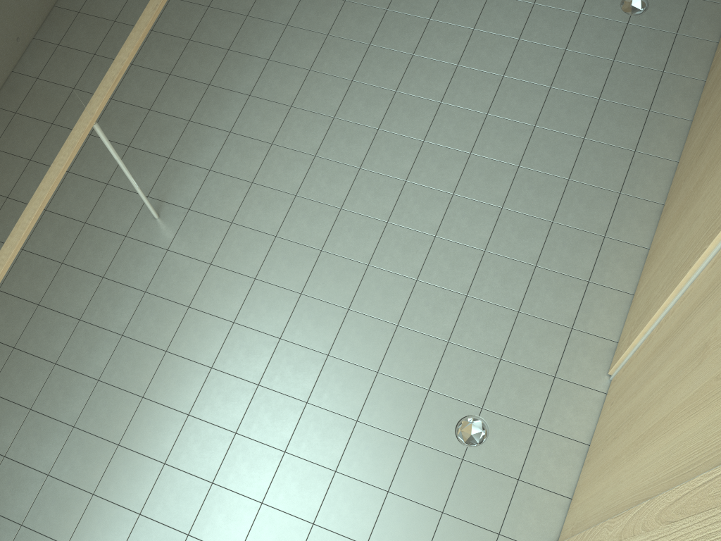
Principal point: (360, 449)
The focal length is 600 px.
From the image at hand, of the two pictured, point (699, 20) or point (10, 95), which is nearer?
point (699, 20)

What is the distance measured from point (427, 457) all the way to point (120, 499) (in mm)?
1803

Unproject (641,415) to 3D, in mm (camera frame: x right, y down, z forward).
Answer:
(1125, -135, 2391)

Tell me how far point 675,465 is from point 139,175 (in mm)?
3876

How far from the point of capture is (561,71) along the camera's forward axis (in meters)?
3.97

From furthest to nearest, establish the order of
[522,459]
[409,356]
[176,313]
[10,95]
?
[10,95]
[176,313]
[409,356]
[522,459]

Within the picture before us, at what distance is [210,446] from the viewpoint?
353 cm

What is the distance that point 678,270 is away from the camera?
101 inches

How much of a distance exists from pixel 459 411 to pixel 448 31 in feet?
9.10

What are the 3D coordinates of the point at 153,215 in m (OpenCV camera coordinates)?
(-1.37, -1.55, 3.96)

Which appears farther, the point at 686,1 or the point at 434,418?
the point at 686,1

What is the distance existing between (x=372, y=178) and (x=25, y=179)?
95.8 inches

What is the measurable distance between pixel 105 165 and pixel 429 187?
88.2 inches

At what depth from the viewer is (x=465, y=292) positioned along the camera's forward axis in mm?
3625

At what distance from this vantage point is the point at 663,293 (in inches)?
106

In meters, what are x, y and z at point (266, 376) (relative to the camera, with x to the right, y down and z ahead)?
(-0.57, -0.44, 3.61)

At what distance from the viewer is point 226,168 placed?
4034 millimetres

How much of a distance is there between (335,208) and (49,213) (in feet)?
6.46

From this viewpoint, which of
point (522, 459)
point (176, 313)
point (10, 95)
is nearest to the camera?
point (522, 459)

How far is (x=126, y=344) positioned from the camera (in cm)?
376

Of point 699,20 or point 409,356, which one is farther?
point 699,20

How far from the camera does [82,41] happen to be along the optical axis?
14.6 feet

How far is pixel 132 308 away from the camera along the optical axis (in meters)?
3.82
